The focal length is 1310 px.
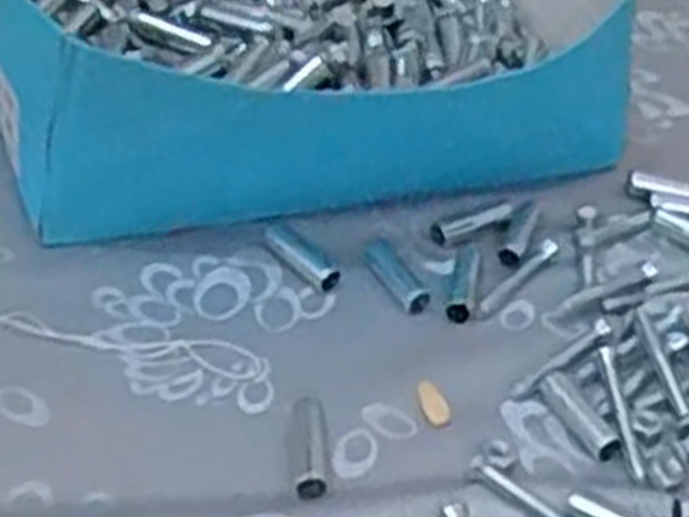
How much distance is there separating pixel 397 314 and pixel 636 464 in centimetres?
11.5

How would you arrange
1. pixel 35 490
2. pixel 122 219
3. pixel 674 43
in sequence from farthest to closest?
pixel 674 43
pixel 122 219
pixel 35 490

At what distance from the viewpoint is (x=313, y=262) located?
55.4 cm

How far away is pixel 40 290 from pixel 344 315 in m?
0.12

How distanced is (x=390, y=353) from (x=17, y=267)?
0.511ft

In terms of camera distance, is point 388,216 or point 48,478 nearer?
point 48,478

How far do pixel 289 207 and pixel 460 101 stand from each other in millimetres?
87

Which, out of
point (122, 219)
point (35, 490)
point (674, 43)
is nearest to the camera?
point (35, 490)

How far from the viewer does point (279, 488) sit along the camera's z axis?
45.3 centimetres

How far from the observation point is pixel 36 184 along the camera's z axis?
0.54 m

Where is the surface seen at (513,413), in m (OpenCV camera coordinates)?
(0.064, 0.058, 0.497)

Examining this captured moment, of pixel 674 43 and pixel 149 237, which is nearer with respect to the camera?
pixel 149 237

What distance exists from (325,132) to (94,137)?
93mm

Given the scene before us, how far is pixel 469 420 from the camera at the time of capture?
494 millimetres

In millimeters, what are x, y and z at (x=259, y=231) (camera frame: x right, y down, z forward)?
(-37, -12, 567)

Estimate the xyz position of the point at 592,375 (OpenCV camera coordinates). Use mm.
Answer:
(96, 45, 508)

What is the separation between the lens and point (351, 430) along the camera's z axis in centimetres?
48.2

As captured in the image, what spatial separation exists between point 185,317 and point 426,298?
98 millimetres

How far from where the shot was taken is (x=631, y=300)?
0.55 meters

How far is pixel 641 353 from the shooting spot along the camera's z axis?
1.707ft

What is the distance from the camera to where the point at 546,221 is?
0.59 metres

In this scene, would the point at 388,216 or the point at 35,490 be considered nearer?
the point at 35,490

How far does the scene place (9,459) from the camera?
455 millimetres
